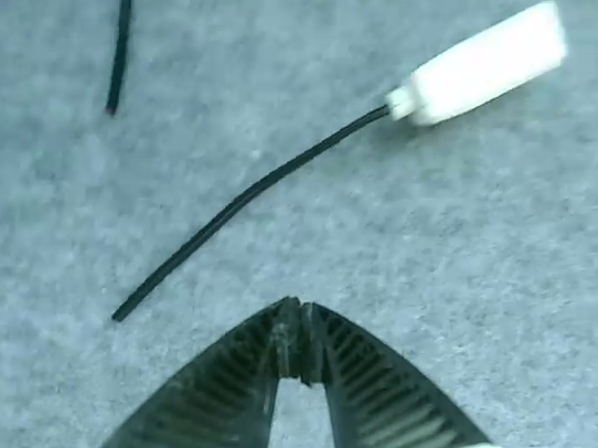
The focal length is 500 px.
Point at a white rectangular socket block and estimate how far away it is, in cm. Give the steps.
Location: (521, 49)
Endpoints: (464, 41), (493, 98)
Size in pixels = sqrt((493 - 464)^2 + (98 - 41)^2) = 64 px
Physical size ≈ 2.1 cm
Distance = focal length * physical size / size in pixels = 500 * 2.1 / 64 = 16.4 cm
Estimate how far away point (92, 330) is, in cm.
19.8
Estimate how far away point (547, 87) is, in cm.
19.4
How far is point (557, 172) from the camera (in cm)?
20.0
